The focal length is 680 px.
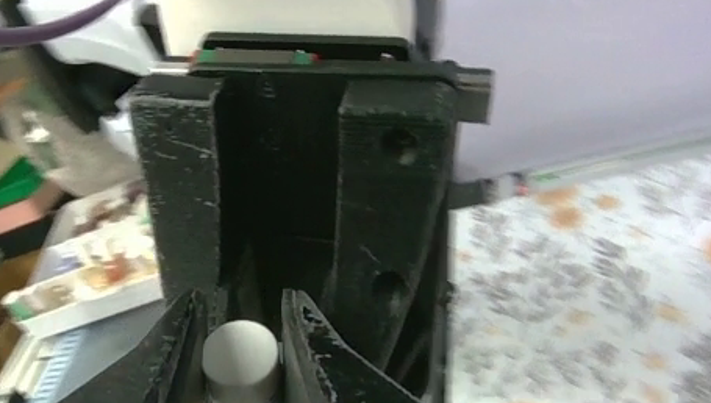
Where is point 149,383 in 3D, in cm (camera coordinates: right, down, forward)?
(-2.8, 2.4, 8.7)

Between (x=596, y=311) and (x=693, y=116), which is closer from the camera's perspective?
(x=596, y=311)

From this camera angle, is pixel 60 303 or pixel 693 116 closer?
pixel 693 116

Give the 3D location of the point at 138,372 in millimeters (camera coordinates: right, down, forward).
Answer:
(-31, 24, 92)

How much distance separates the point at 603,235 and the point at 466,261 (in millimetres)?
121

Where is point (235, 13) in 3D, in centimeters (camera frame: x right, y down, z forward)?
(-2.8, -4.4, 15.5)

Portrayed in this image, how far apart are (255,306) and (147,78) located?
0.071 meters

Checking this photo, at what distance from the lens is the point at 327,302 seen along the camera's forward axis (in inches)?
6.06

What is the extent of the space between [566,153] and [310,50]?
26.69 inches

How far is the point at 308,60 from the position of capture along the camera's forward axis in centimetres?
15.2

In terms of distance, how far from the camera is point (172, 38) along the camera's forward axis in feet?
0.532

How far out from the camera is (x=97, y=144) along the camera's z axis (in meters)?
0.962

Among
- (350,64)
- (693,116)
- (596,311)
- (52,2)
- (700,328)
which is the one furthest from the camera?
(693,116)

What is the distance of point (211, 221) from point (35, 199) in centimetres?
234.6

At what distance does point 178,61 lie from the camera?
164mm

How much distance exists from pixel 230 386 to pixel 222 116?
0.059 m

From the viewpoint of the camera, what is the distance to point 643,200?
0.650 m

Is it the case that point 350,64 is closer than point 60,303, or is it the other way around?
point 350,64

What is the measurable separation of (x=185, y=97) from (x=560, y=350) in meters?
0.484

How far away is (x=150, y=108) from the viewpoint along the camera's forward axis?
143mm

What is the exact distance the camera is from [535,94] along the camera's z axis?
0.749 metres

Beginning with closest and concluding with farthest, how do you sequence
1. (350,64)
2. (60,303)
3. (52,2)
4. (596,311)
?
(350,64), (52,2), (596,311), (60,303)

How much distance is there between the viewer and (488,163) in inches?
32.01
